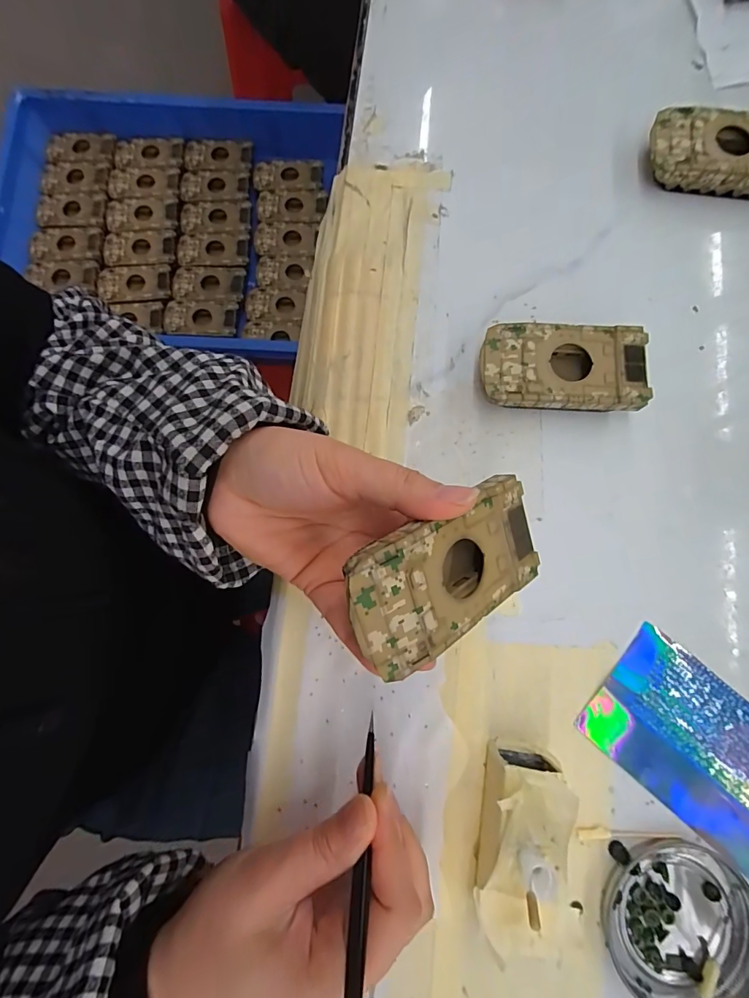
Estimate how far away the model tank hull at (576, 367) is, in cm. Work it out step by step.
Opposite edges: (478, 364), (647, 370)
Actual size ≈ 10.5 cm
Size in pixels = √((647 − 478)² + (370 − 364)²) = 169 px
Focal length ≈ 450 px
Depth = focal length × actual size ÷ size in pixels = 450 × 10.5 ÷ 169 = 28.0 cm
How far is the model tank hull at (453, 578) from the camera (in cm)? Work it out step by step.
Opposite edges: (353, 631), (530, 534)
Actual size ≈ 8.4 cm
Size in pixels = √((530 − 353)² + (631 − 534)²) = 202 px
Depth = focal length × actual size ÷ size in pixels = 450 × 8.4 ÷ 202 = 18.7 cm
